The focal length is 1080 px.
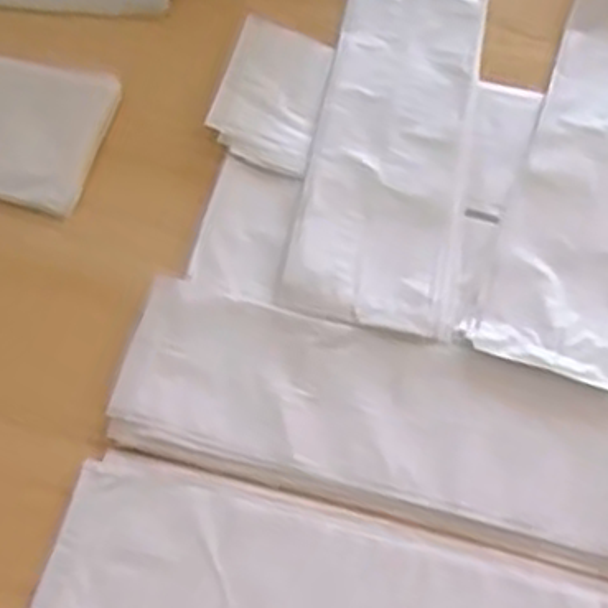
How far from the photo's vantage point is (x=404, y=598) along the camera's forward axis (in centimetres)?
48.1

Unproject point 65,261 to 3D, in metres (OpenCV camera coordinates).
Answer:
(-0.123, -0.022, 0.549)

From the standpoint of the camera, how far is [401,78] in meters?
0.594

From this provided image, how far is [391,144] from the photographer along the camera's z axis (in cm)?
57.5

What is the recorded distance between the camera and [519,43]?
0.611 metres

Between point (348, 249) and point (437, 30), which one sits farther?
point (437, 30)

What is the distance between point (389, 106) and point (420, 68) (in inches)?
1.21

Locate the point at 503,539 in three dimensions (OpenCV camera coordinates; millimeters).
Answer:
(92, 109, 499)

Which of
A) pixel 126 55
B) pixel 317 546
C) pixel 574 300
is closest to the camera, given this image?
pixel 317 546

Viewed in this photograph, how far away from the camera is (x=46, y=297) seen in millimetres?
541

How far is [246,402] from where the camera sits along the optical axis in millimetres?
513

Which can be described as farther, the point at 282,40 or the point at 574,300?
the point at 282,40

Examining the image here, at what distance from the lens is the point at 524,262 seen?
0.549m

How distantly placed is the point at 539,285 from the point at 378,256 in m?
0.082

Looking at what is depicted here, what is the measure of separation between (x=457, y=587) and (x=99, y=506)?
16.6cm

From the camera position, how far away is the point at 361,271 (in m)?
0.540

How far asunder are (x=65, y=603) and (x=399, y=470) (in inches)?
6.49

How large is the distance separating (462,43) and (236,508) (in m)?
0.290

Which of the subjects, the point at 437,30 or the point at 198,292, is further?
the point at 437,30

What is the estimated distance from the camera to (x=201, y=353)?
1.699ft

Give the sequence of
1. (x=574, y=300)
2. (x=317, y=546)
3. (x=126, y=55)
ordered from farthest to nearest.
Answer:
(x=126, y=55), (x=574, y=300), (x=317, y=546)

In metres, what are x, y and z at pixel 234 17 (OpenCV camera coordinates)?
(-0.039, -0.161, 0.605)

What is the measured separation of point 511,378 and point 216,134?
0.652 feet
